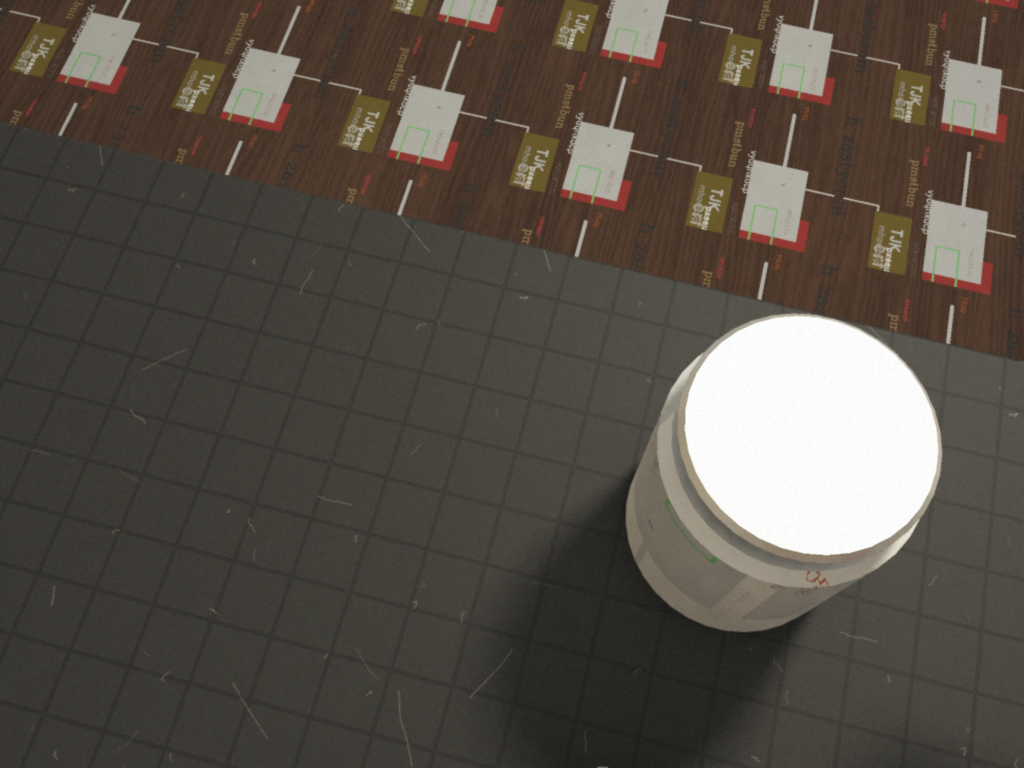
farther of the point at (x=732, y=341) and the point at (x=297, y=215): the point at (x=297, y=215)
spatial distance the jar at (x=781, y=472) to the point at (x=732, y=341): 4.2 cm
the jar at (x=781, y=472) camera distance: 29.0 cm
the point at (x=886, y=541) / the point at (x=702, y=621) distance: 10.5 cm
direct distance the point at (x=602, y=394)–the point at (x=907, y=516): 15.3 cm
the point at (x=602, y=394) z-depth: 41.6 cm
